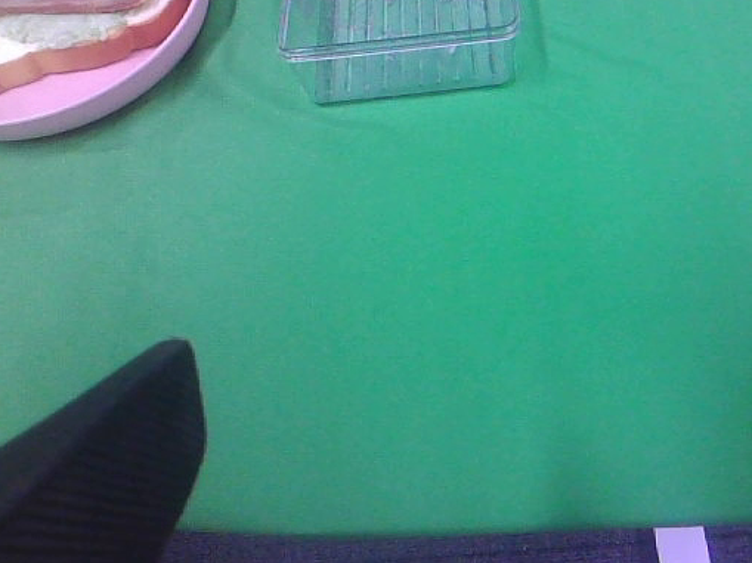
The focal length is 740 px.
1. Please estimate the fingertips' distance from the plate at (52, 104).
roughly 41.8 cm
